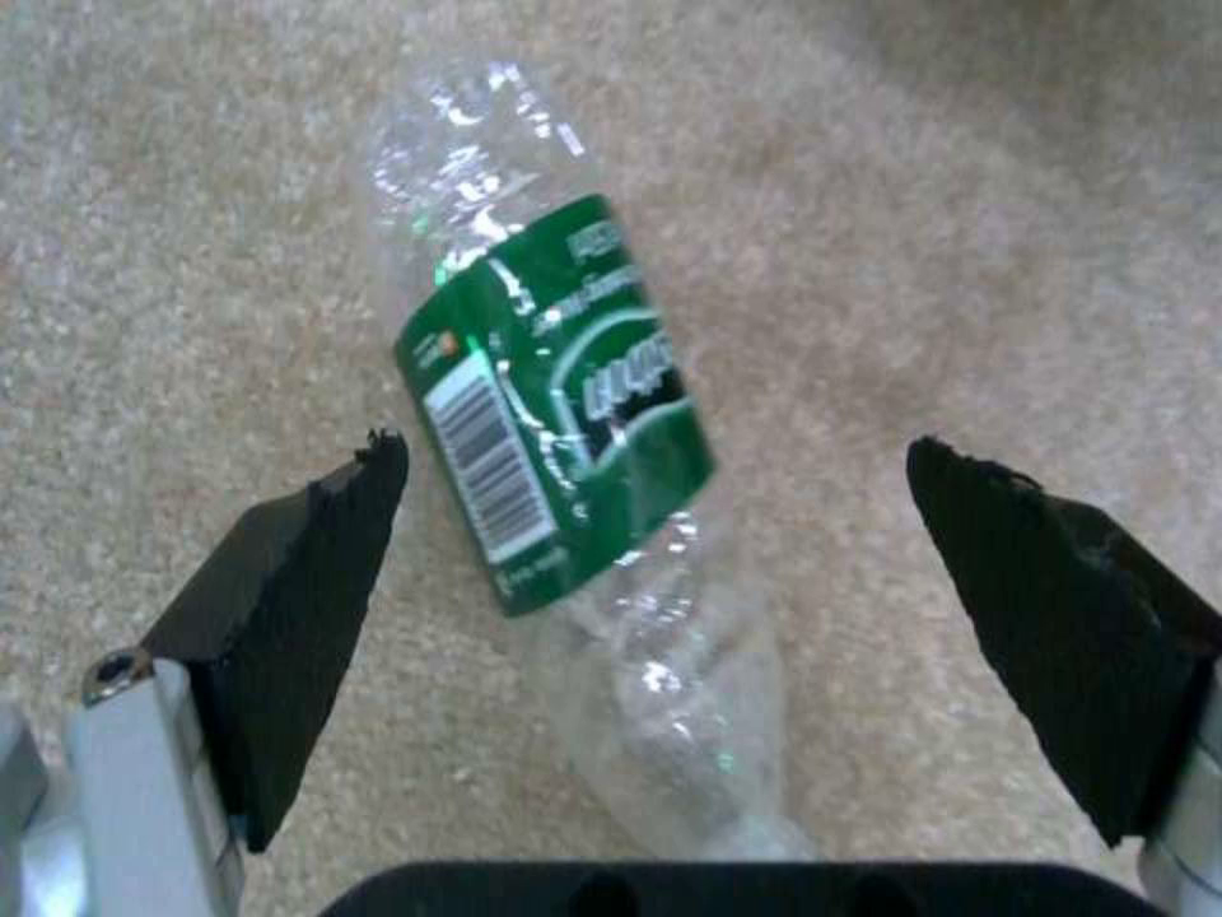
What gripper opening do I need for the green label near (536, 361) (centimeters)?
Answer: 5 cm.
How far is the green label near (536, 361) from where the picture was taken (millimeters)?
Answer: 129 mm.
